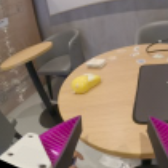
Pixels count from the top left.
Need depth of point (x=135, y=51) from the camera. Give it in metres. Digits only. 0.564
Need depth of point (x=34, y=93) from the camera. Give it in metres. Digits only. 2.267
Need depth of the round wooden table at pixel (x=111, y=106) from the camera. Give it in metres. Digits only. 0.331
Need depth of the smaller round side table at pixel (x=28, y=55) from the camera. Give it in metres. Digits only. 1.086
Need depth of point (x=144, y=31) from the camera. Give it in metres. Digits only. 1.046
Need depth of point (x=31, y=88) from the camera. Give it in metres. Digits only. 2.209
